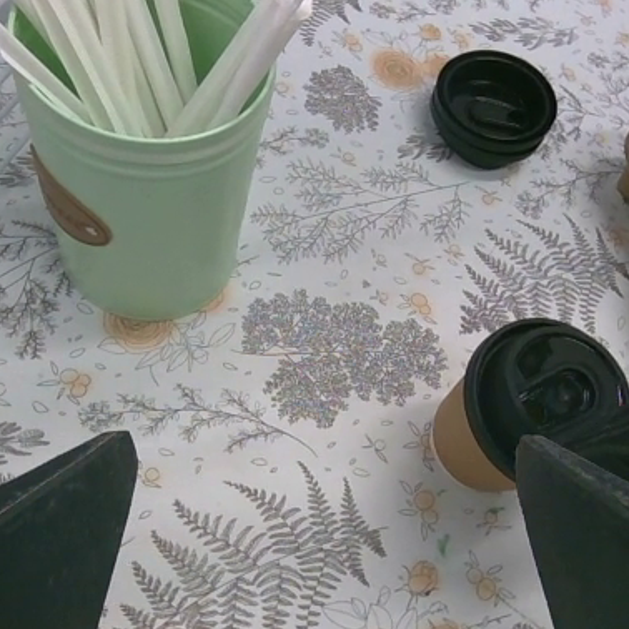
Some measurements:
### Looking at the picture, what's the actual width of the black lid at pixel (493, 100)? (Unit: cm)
9 cm

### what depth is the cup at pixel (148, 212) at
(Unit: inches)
11 in

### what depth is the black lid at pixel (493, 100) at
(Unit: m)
0.49 m

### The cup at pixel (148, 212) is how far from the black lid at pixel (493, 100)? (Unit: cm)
32 cm

